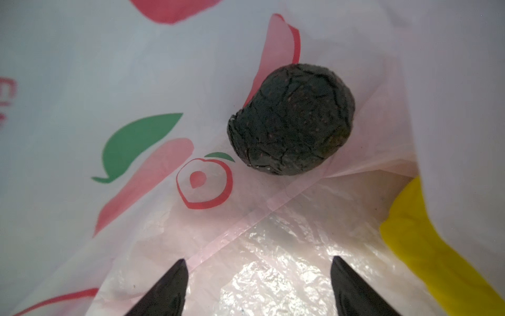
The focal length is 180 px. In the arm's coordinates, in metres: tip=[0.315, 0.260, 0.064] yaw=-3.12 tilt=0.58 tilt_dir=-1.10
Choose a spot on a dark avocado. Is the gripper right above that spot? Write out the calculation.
Dark avocado: pixel (291, 119)
Where the gripper would land: (272, 233)
Error right in the picture: about 0.020 m
Error up in the picture: about 0.072 m
Picture right, in the arm's axes = (cos(yaw), sin(yaw)) = (cos(-3.12), sin(-3.12)) = (-1.000, -0.022)
Picture up, in the arm's axes = (-sin(yaw), cos(yaw)) = (0.022, -1.000)
Move = error right * picture right + error up * picture up = 0.020 * (-1.000, -0.022) + 0.072 * (0.022, -1.000) = (-0.018, -0.072) m
New position = tip + move = (0.315, 0.260) + (-0.018, -0.072) = (0.297, 0.188) m
Distance to move = sqrt((-0.018)^2 + (-0.072)^2) = 0.074 m
Lined up (within 0.02 m)? 0.074 >= 0.02, so no
